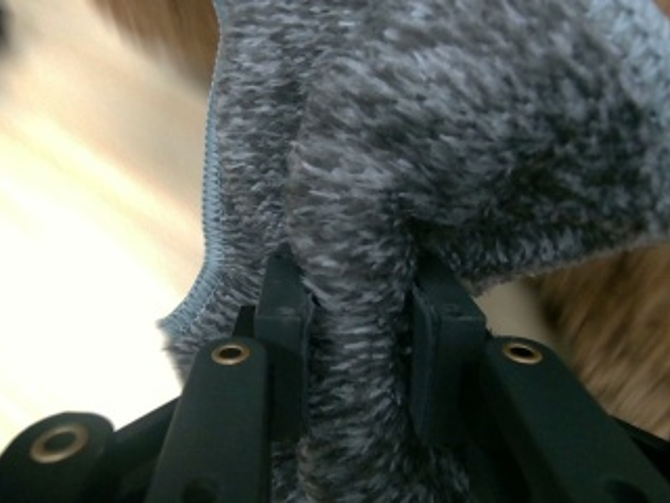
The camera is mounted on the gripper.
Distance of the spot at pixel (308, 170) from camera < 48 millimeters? No
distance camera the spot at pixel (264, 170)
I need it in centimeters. 9.4 centimeters
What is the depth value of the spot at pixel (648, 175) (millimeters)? 81 millimeters
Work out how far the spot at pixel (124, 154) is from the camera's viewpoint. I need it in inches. 7.9 inches
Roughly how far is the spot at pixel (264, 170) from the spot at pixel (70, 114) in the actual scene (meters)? 0.165 meters
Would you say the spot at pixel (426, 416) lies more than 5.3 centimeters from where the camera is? Yes
